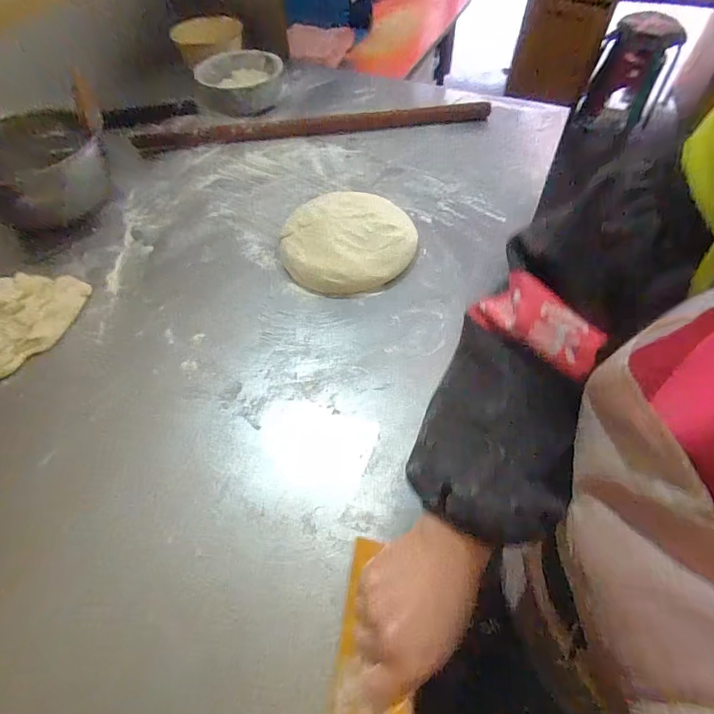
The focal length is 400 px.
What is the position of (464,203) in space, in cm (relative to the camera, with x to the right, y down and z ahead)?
(19.0, -27.2, 71.6)

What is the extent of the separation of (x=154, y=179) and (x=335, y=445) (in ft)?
2.136

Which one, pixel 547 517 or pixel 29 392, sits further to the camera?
pixel 29 392

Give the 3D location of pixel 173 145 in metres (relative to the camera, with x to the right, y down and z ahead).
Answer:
(-0.380, -0.438, 0.838)

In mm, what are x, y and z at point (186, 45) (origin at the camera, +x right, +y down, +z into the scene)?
(-400, -731, 949)

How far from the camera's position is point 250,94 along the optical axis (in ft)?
2.882

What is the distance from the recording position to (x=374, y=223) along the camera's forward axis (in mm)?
607

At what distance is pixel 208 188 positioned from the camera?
76.7cm

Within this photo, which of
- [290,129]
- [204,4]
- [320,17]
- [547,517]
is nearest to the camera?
[547,517]

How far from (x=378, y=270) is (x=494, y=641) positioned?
17.73 inches

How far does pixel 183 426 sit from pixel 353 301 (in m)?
0.284

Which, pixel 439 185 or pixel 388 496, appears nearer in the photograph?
pixel 388 496

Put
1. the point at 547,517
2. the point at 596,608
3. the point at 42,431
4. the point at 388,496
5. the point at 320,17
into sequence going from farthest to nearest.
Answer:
the point at 320,17
the point at 42,431
the point at 388,496
the point at 547,517
the point at 596,608

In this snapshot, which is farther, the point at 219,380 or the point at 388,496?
the point at 219,380

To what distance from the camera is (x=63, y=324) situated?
0.571 metres

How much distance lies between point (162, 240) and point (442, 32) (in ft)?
5.035

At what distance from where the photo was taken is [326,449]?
462 millimetres

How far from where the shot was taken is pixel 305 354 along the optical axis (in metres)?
0.542

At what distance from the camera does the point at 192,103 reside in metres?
0.898

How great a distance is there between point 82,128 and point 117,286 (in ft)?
1.158

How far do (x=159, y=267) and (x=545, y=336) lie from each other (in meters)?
0.614

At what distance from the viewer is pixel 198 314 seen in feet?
1.940

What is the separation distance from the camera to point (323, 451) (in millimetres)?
461
